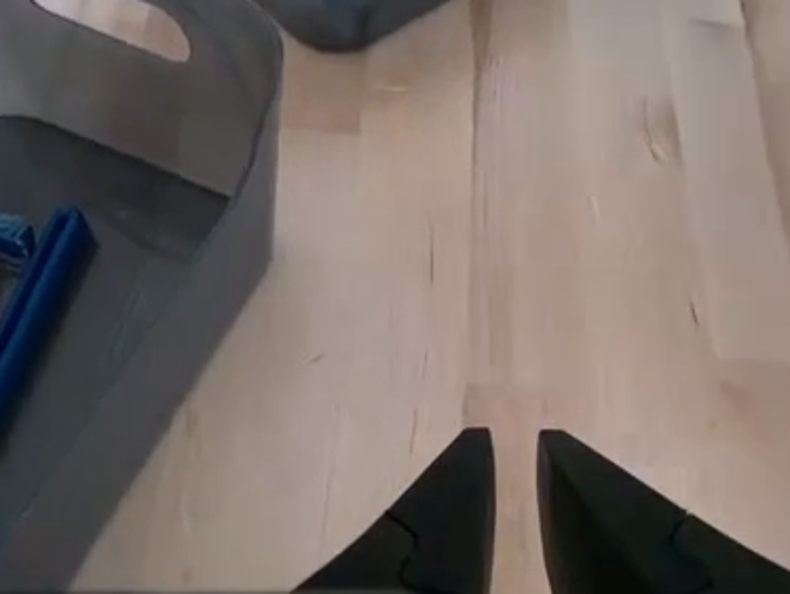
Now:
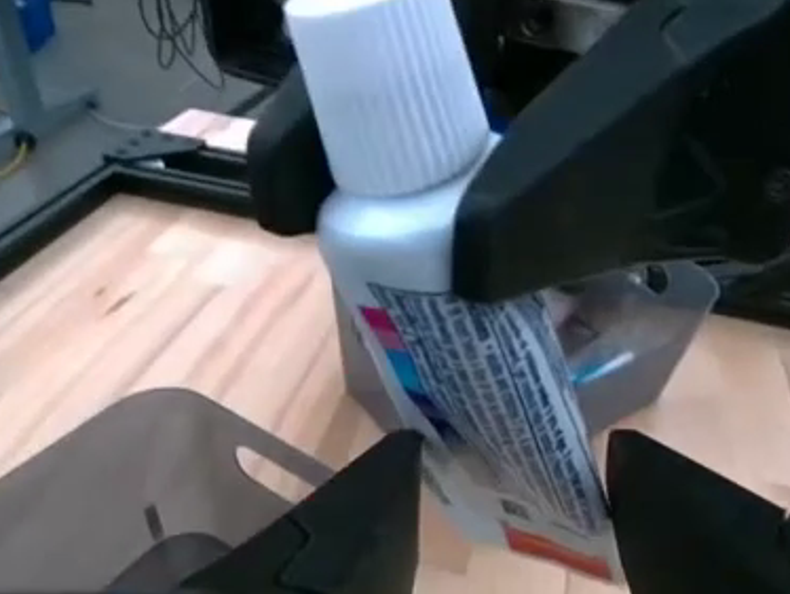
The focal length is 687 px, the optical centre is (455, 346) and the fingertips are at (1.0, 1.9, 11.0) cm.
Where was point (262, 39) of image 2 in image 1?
out of view
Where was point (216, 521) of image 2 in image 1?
[38, 97]
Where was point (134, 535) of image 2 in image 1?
out of view
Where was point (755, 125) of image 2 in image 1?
out of view
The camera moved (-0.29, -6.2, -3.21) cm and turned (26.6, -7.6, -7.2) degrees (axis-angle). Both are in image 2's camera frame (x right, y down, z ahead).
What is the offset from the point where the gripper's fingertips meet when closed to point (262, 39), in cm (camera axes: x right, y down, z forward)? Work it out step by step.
Match in image 1: out of view, so can't triangulate
Depth ≈ 16.6 cm
Right of the camera = (x − centre x) × depth ÷ focal length = (262 − 455) × 16.6 ÷ 687 = -4.7 cm
Down from the camera = (y − centre y) × depth ÷ focal length = (39 − 346) × 16.6 ÷ 687 = -7.4 cm
From the fingertips = (right, down, depth) − fingertips = (-4.7, -7.4, 16.6) − (1.0, 1.9, 11.0) = (-5.7, -9.3, 5.6) cm
Between the fingers? no
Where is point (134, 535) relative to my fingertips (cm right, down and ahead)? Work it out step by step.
Match in image 1: out of view, so can't triangulate
Depth ≈ 29.7 cm
Right of the camera ≈ -14.0 cm
Down from the camera ≈ 8.3 cm
From the fingertips = (right, down, depth) − fingertips = (-14.0, 8.3, 29.7) − (1.0, 1.9, 11.0) = (-15.0, 6.4, 18.7) cm
Between the fingers? no
